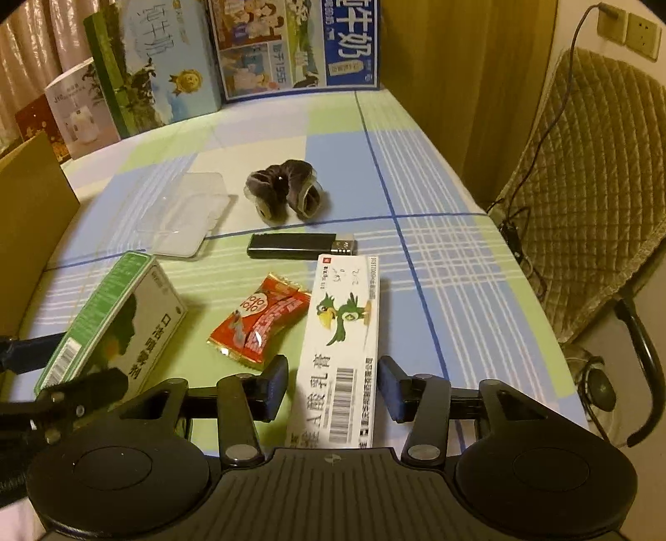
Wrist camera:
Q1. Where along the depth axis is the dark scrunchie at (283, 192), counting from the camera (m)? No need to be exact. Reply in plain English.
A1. The estimated depth of the dark scrunchie at (283, 192) from the camera is 0.25 metres.

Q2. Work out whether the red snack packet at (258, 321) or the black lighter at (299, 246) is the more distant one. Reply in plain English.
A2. Comparing the red snack packet at (258, 321) with the black lighter at (299, 246), the object at greater depth is the black lighter.

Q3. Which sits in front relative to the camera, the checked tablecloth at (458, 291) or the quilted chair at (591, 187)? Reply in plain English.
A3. Of the checked tablecloth at (458, 291) and the quilted chair at (591, 187), the one in front from the camera's view is the checked tablecloth.

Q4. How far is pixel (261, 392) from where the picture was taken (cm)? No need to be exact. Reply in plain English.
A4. Pixel (261, 392) lies at roughly 10 centimetres from the camera.

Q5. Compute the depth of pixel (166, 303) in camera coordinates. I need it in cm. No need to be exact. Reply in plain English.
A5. The camera sees pixel (166, 303) at a depth of 19 centimetres.

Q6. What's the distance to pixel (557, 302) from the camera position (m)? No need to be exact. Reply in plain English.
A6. Measured from the camera, pixel (557, 302) is 0.57 metres away.

